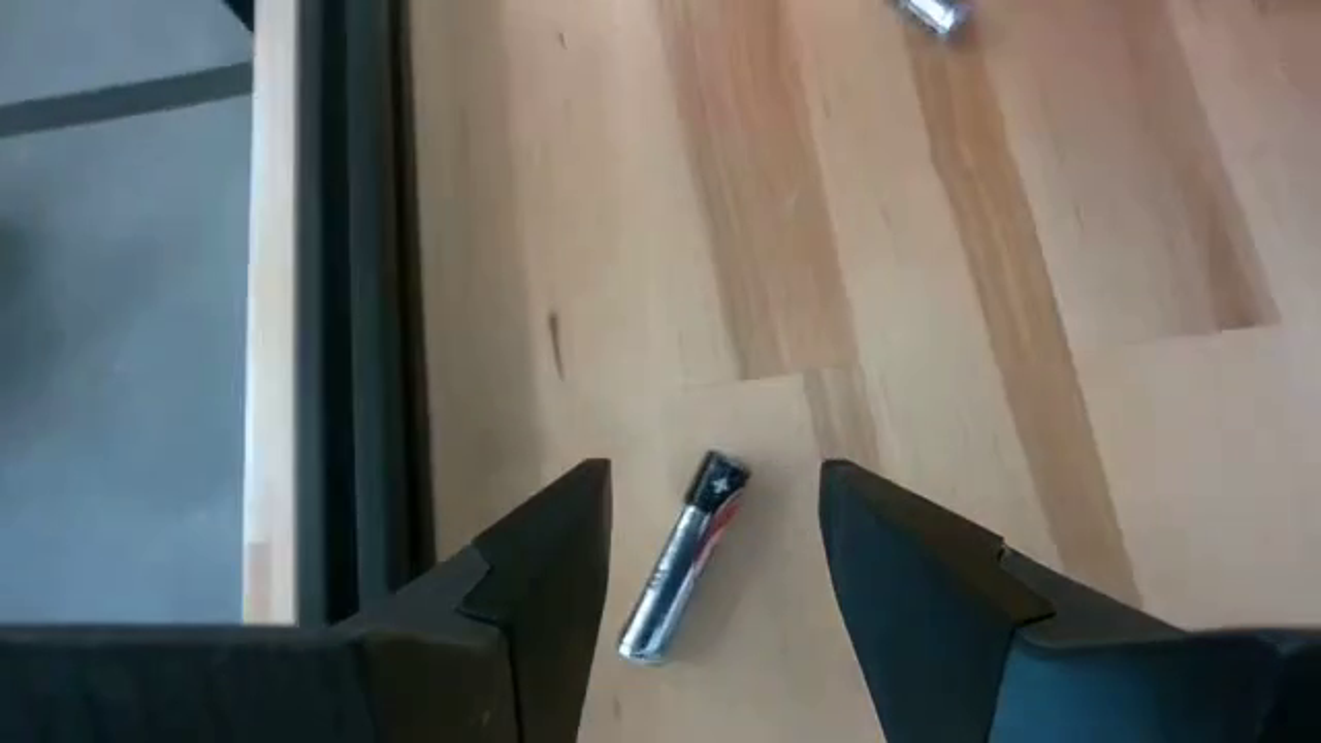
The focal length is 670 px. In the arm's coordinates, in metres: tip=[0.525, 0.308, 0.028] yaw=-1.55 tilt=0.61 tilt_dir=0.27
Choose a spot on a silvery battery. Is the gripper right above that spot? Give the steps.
Silvery battery: pixel (682, 562)
Spot straight below the gripper: (737, 502)
Gap right in the image: about -0.011 m
Gap up in the image: about -0.011 m
Image right, in the arm's axes = (cos(yaw), sin(yaw)) = (cos(-1.55), sin(-1.55)) = (0.021, -1.000)
Image up, in the arm's axes = (-sin(yaw), cos(yaw)) = (1.000, 0.021)
Move = gap right * image right + gap up * image up = -0.011 * (0.021, -1.000) + (-0.011) * (1.000, 0.021) = (-0.011, 0.011) m
Target = tip + move = (0.525, 0.308) + (-0.011, 0.011) = (0.514, 0.319) m
Distance to move = sqrt((-0.011)^2 + 0.011^2) = 0.016 m
Lined up (within 0.02 m)? 0.016 < 0.02, so yes
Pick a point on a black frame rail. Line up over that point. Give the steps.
Black frame rail: pixel (349, 310)
Spot straight below the gripper: (737, 502)
Gap right in the image: about -0.083 m
Gap up in the image: about 0.042 m
Image right, in the arm's axes = (cos(yaw), sin(yaw)) = (cos(-1.55), sin(-1.55)) = (0.021, -1.000)
Image up, in the arm's axes = (-sin(yaw), cos(yaw)) = (1.000, 0.021)
Move = gap right * image right + gap up * image up = -0.083 * (0.021, -1.000) + 0.042 * (1.000, 0.021) = (0.040, 0.084) m
Target = tip + move = (0.525, 0.308) + (0.040, 0.084) = (0.565, 0.392) m
Distance to move = sqrt(0.040^2 + 0.084^2) = 0.093 m
Lined up already (within 0.02 m)? 0.093 >= 0.02, so no
